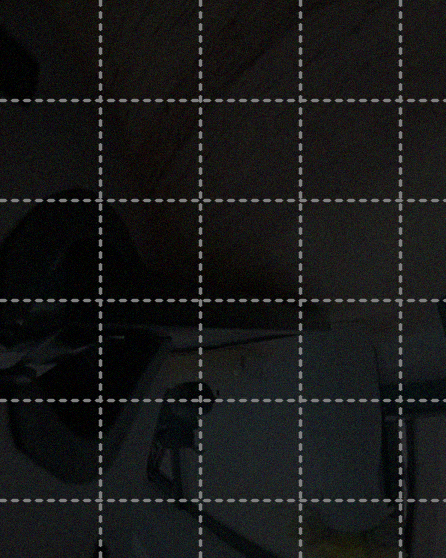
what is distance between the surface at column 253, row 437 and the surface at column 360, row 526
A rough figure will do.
About 39 in apart.

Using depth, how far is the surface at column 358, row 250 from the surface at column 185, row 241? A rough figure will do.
Around 3 in.

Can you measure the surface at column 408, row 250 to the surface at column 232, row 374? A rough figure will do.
It's about 11 in.

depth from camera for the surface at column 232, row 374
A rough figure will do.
13 in, roughly.

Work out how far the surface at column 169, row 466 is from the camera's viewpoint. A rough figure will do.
Estimated at 74 in.

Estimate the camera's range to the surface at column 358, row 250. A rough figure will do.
Depth: 4 in.

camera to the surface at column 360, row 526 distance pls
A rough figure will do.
It's roughly 5 in from the lens.

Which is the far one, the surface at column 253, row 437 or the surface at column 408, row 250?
Probably the surface at column 253, row 437.

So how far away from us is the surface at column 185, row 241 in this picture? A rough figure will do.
4 in, roughly.

